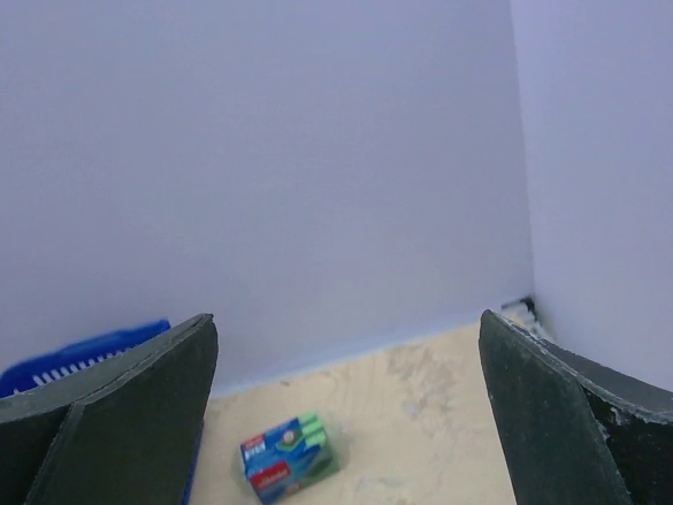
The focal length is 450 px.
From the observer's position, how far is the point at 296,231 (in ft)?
2.422

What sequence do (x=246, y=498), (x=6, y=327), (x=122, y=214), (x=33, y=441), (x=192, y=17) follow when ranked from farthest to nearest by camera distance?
1. (x=6, y=327)
2. (x=122, y=214)
3. (x=246, y=498)
4. (x=192, y=17)
5. (x=33, y=441)

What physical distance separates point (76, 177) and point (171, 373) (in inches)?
26.32

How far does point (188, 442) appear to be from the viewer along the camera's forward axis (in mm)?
123

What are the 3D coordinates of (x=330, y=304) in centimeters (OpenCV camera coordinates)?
(-1.0, 9.3, 80.8)

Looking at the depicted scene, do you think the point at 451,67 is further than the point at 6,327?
No

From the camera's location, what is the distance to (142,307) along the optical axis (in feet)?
2.560

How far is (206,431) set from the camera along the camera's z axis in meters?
0.773

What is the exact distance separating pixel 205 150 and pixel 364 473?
51.4cm

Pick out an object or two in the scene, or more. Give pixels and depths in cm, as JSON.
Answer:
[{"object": "blue-green box", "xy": [289, 459], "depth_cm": 59.0}]

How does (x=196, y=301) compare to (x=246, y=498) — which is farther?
(x=196, y=301)

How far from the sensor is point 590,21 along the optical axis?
1.507 ft

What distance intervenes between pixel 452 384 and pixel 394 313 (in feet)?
0.571

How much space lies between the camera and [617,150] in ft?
1.535

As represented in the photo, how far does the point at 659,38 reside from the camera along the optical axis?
37.5cm

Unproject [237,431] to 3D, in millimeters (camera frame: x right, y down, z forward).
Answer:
(-166, 302, 753)

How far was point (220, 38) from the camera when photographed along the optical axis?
0.605 meters

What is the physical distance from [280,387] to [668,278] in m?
0.616
